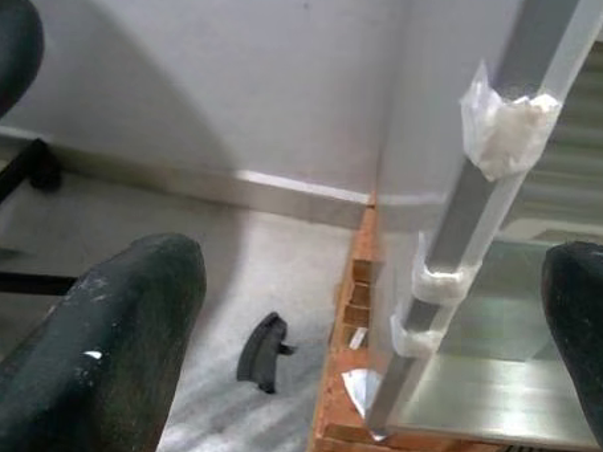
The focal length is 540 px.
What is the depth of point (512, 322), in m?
0.534
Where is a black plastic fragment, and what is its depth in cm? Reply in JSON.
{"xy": [261, 354], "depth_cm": 83.9}
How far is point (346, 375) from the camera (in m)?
0.627
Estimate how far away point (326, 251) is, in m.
0.954
